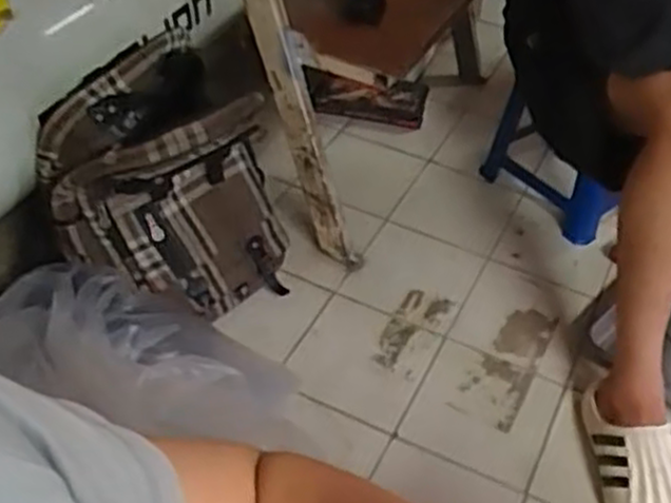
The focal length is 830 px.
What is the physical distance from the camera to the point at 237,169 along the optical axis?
3.999 feet

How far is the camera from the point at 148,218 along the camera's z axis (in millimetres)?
1144

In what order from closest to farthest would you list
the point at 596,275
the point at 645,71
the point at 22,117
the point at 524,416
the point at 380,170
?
the point at 645,71
the point at 22,117
the point at 524,416
the point at 596,275
the point at 380,170

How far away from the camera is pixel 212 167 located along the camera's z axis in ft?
3.895

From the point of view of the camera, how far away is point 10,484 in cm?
23.8

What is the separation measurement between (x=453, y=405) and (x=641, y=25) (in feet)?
1.943

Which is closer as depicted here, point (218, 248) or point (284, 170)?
point (218, 248)

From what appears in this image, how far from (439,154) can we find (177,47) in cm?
60.6

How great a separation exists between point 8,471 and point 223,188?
0.986m

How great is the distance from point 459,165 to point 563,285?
35.2cm

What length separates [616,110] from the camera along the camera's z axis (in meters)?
1.040

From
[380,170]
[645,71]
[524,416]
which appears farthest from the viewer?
[380,170]

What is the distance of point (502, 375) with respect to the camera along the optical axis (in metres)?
1.228

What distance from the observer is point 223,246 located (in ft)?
3.996

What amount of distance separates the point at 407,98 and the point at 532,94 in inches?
14.16

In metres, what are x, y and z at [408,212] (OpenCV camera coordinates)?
(0.130, -0.069, 1.451)

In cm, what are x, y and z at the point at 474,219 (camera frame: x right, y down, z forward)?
(24.4, -5.6, 143.6)

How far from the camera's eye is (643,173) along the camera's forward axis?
988 mm

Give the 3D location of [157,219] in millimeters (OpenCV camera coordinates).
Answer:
(-242, -45, 1153)

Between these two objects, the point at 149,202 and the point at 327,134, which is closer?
the point at 149,202

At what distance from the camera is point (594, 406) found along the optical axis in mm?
1160

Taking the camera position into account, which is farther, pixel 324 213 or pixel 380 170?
pixel 380 170

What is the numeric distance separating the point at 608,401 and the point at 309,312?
45.2 centimetres
